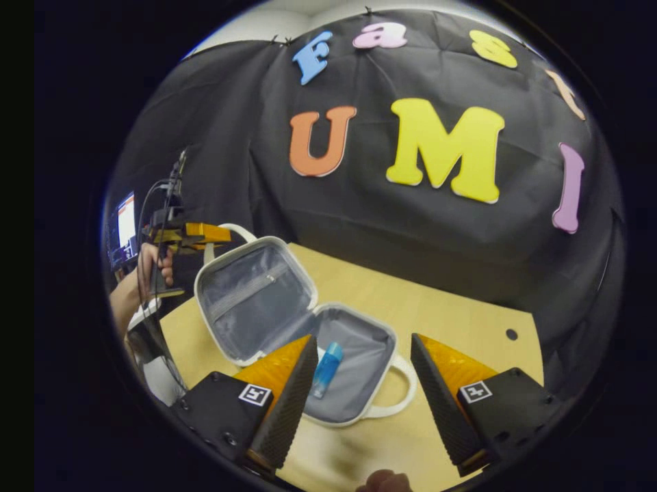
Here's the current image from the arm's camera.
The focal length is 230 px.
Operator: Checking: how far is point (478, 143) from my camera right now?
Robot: 19.7 inches.
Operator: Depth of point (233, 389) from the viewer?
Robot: 2.8 inches.
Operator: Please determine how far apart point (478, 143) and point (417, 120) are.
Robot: 7.9 inches.
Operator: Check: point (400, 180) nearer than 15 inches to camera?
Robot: No.
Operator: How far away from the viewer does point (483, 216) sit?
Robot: 22.7 inches.
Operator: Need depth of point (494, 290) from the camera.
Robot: 24.9 inches.
